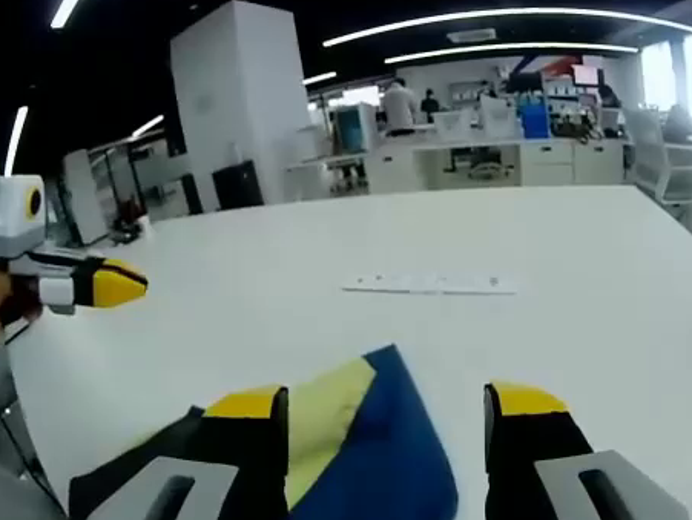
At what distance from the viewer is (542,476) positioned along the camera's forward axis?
61 millimetres

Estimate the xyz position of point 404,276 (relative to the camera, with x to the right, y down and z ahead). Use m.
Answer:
(0.102, 0.030, 0.565)

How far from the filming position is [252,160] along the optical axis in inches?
112.77

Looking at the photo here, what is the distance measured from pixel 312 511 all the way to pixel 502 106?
249.3 centimetres

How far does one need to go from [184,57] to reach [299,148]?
181.8 centimetres

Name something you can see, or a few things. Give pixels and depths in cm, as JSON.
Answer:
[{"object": "garment", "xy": [361, 493], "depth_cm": 22.0}, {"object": "white desk", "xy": [591, 278], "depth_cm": 40.7}, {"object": "pale strip", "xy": [431, 284], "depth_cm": 52.0}]

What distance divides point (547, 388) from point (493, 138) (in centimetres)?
223.4

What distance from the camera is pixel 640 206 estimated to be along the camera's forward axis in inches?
22.64

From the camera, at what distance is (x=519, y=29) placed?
4.76m

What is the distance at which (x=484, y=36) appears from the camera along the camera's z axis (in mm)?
4832

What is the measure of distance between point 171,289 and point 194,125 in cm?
297.5

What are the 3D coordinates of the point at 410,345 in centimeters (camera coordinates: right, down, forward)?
(8.1, 11.1, 40.1)

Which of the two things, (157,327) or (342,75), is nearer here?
(157,327)

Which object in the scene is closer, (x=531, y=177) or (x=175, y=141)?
(x=531, y=177)

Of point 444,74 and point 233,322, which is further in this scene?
point 444,74

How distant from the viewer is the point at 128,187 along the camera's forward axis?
23.076ft

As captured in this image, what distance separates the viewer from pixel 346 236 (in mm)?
812

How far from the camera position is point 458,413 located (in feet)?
0.94
